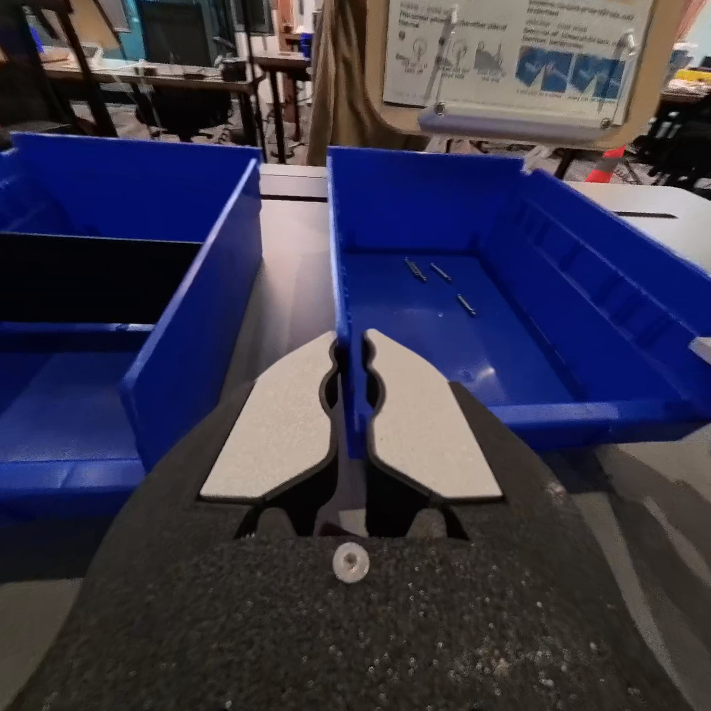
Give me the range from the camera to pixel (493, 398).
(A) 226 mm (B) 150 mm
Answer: A
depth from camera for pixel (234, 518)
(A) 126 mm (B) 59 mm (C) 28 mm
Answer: B
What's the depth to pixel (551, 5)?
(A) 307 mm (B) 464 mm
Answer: A
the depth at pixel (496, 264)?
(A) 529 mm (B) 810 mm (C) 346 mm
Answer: C
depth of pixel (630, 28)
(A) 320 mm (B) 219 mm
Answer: A
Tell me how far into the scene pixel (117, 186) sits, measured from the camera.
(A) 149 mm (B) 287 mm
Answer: B
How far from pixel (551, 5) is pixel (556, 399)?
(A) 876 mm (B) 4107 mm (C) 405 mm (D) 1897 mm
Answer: C
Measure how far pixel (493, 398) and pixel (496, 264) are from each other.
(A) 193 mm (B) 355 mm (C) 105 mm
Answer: A
